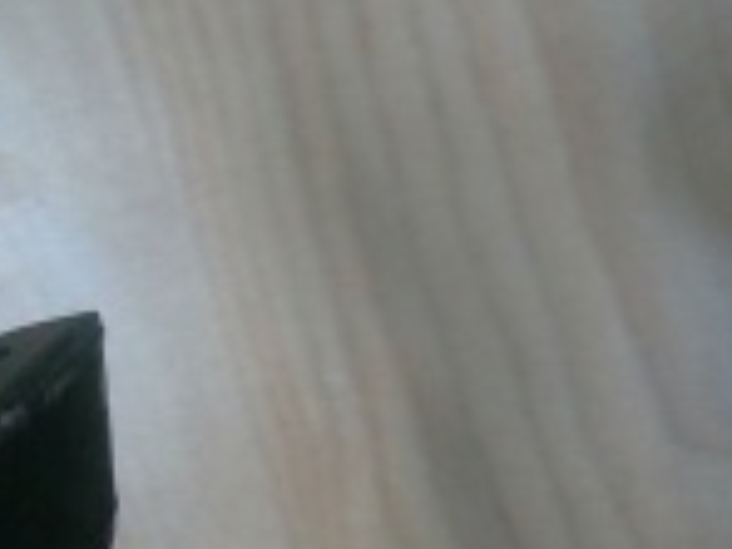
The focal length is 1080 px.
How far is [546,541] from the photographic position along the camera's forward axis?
19.2 cm

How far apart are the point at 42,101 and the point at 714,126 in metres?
0.11

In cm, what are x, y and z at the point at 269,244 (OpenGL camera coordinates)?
(-1.6, 0.5, -18.3)

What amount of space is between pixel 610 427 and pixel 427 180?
0.06 m

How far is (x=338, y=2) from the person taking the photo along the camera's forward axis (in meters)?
0.18

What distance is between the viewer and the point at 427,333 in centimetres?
18.7

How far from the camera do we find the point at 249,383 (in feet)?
0.61

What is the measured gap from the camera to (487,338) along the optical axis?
0.615 ft

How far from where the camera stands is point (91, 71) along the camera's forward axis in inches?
7.03

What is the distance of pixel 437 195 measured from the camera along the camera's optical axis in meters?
0.18

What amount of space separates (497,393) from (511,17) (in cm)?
6.4

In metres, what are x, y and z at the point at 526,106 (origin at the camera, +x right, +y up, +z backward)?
(0.028, 0.028, -0.183)

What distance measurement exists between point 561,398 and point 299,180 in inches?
2.35

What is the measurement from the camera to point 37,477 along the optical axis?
0.277ft

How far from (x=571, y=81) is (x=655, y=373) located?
0.176ft

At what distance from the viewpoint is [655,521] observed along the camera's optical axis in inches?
7.59

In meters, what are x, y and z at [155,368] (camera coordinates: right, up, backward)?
(-0.035, -0.016, -0.184)
